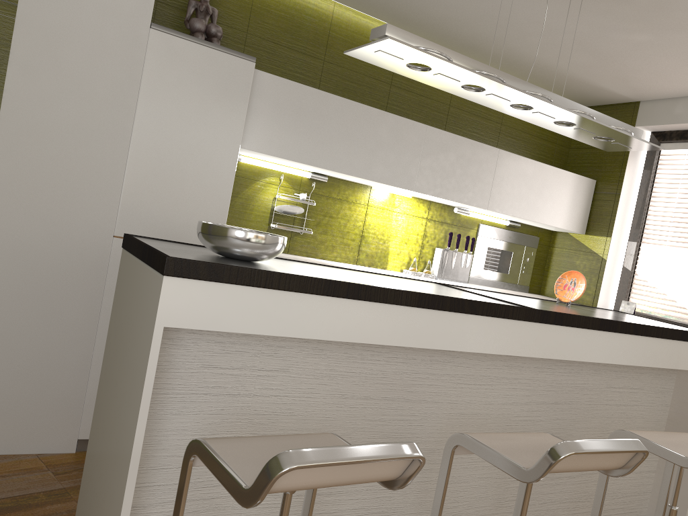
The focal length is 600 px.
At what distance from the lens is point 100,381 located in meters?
2.19

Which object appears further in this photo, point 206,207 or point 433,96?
point 433,96

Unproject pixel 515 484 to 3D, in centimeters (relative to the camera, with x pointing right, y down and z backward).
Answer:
(80, 105, -276)

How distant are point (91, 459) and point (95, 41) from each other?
5.88 feet

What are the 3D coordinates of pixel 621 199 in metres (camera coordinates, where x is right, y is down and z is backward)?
(2.09, -0.44, -4.50)

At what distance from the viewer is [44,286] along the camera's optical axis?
8.90 feet

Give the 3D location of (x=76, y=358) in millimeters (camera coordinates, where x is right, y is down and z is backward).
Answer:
(-1267, 475, -2819)

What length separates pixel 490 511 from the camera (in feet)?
8.86

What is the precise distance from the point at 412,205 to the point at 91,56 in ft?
7.60

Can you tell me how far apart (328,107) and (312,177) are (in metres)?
0.50

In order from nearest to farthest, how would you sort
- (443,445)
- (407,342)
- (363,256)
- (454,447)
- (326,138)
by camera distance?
(454,447), (407,342), (443,445), (326,138), (363,256)

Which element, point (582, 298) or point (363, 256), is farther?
point (582, 298)

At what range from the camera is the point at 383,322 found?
2017mm

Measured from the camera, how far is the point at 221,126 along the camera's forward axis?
302 cm

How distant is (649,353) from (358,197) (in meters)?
2.00

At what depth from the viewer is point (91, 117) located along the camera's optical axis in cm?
272

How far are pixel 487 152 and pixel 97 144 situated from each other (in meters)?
2.51

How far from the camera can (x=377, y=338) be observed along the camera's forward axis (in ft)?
6.61

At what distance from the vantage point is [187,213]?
2.99 meters

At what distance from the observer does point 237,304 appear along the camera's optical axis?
1.75 metres

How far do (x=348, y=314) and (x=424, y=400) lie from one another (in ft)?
2.27

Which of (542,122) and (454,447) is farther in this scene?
(542,122)

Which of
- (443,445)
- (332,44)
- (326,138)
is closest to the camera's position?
(443,445)
